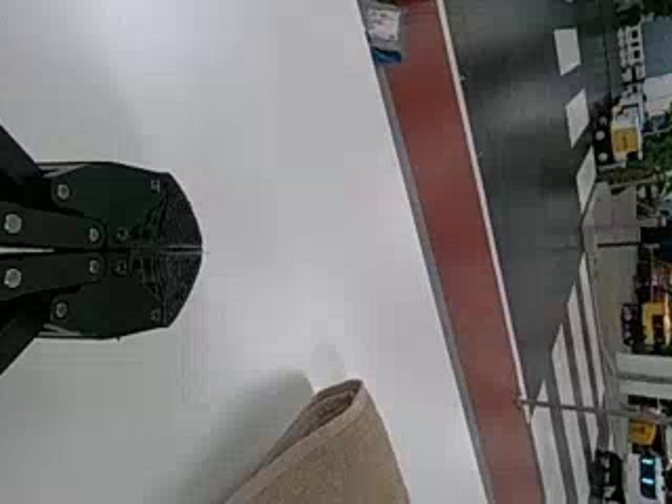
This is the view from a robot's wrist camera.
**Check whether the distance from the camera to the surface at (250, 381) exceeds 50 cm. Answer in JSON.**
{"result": false}

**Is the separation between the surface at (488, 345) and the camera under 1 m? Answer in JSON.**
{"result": false}

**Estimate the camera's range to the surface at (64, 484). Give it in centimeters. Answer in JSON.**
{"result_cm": 22.4}

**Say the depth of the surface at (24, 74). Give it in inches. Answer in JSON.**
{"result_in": 8.6}

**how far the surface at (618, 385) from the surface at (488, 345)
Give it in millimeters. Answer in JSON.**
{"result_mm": 5321}

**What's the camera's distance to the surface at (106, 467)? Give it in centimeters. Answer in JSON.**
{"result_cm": 23.7}

